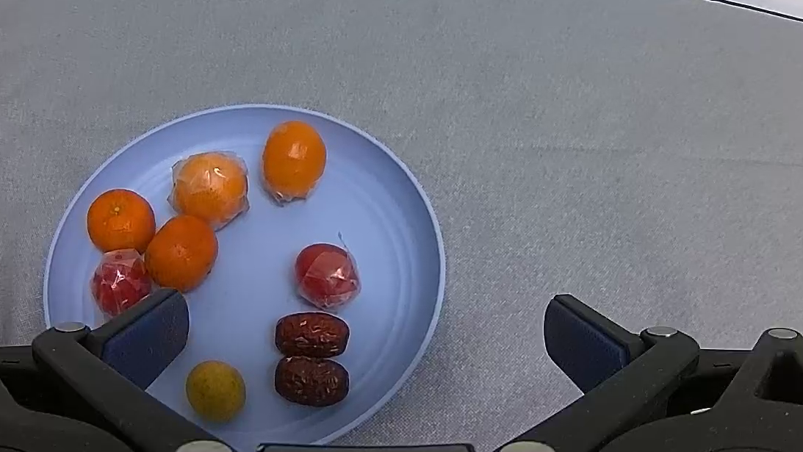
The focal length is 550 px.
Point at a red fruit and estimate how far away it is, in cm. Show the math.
Location: (325, 270)
Edges: (317, 243), (335, 307)
Apparent size = √((335 - 317)² + (307 - 243)²) = 66 px
True size ≈ 3.1 cm
Distance = focal length · true size / apparent size = 550 · 3.1 / 66 = 25.8 cm
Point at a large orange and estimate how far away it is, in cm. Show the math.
Location: (296, 153)
Edges: (294, 120), (294, 198)
Apparent size = 198 - 120 = 78 px
True size ≈ 4.1 cm
Distance = focal length · true size / apparent size = 550 · 4.1 / 78 = 28.9 cm
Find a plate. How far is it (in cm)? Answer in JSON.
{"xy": [369, 203], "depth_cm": 29.3}
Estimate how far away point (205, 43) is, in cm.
39.0
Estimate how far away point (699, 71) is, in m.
0.385
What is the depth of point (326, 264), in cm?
24.7
